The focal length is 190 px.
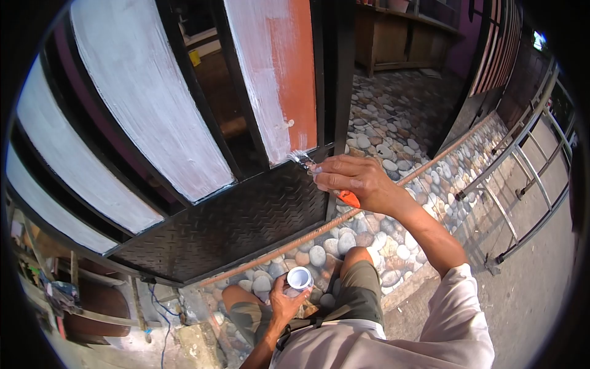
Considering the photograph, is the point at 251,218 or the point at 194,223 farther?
the point at 251,218

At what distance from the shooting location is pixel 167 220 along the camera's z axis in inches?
12.39

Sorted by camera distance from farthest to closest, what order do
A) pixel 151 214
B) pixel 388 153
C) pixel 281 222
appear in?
pixel 388 153, pixel 281 222, pixel 151 214

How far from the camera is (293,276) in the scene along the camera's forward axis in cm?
44.8

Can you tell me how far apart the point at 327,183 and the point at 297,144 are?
0.127 m

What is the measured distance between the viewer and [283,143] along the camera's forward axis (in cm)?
31.7

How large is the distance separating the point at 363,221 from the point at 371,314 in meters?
0.417

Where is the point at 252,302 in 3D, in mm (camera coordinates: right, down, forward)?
(-156, 401, 568)

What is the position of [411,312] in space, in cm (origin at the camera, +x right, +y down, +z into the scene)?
(53.1, 57.0, 60.8)

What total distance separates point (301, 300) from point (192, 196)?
1.096 ft

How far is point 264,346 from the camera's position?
1.047 feet

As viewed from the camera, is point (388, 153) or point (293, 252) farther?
point (388, 153)

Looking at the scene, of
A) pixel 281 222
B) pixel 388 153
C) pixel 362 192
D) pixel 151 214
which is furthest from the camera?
pixel 388 153

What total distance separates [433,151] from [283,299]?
3.574 feet

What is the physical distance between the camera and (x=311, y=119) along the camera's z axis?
0.300 metres

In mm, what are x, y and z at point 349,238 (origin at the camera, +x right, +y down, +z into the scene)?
(225, 208, 761)

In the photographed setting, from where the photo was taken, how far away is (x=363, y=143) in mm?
994

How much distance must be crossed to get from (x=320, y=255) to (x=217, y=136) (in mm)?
636

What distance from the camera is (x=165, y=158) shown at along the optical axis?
22.1 cm

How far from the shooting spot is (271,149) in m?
0.317

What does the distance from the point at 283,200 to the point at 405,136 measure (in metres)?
0.953

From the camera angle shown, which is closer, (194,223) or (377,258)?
(194,223)

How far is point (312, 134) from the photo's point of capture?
1.089 feet
